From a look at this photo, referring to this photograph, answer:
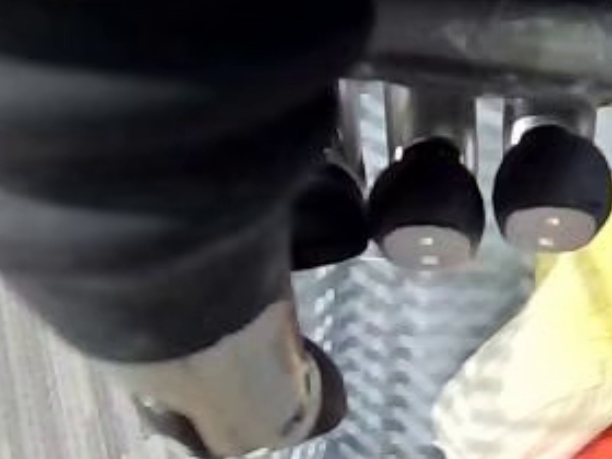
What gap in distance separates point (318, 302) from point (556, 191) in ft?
0.851

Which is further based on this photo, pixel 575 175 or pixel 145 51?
pixel 575 175

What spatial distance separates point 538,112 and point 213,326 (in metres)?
0.056

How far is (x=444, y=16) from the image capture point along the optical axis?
81 mm

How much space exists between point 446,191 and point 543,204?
0.017 m

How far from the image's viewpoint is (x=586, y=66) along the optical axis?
0.079m

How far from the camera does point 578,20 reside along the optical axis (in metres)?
0.077

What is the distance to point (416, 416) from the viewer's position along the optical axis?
340 millimetres

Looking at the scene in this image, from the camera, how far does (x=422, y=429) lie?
338mm

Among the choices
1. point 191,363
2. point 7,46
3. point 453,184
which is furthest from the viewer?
point 453,184

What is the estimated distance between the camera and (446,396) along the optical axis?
1.036ft

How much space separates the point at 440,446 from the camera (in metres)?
0.321

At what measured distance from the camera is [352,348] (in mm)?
352

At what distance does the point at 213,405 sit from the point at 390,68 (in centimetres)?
4.8

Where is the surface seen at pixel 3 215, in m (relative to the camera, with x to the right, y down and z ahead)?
(-0.023, -0.001, 0.058)

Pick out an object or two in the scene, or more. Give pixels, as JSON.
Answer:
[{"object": "yellow-white leafy vegetable", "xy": [606, 339]}]

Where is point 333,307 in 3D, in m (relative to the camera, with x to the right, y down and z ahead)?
(0.015, 0.041, 0.352)

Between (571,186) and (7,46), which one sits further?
(571,186)
